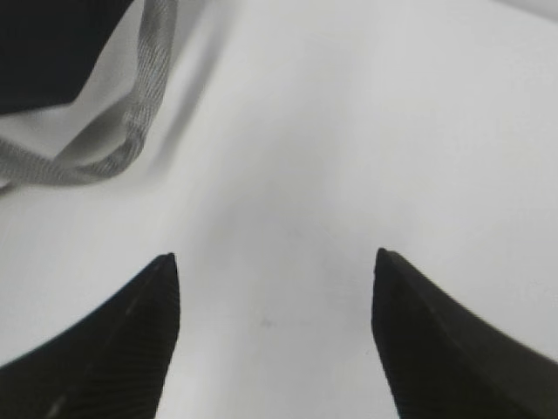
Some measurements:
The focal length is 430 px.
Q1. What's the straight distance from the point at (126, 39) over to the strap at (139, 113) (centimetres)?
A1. Around 7.3 cm.

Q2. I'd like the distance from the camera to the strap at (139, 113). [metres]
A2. Around 0.307 m.

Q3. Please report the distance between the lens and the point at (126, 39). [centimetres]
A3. Around 33.8 cm.

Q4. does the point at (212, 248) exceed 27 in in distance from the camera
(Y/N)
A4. N.

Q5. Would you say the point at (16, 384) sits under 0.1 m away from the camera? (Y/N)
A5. Y.

